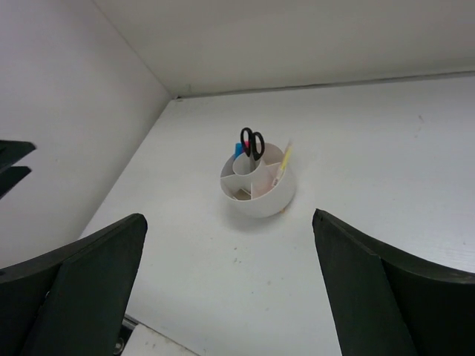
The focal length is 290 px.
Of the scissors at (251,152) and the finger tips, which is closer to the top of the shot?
the scissors at (251,152)

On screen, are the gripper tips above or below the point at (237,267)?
above

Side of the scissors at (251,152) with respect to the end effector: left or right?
right

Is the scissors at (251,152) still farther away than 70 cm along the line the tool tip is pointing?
no

